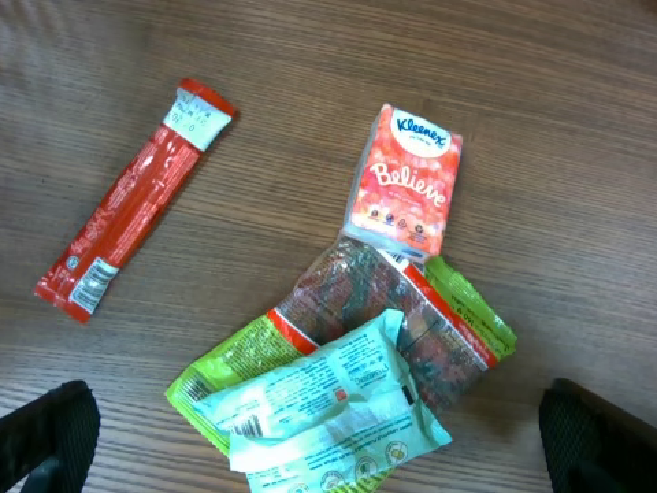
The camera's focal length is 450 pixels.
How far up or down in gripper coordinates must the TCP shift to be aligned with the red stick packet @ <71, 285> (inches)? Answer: It's 2.3 inches down.
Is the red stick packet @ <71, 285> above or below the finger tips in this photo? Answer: The red stick packet @ <71, 285> appears above the finger tips in the photo.
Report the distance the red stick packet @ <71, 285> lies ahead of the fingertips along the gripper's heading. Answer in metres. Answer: Around 0.145 metres to go.
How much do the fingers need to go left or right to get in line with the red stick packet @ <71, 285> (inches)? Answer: It's 5.6 inches to the left.
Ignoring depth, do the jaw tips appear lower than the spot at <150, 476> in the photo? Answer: No.
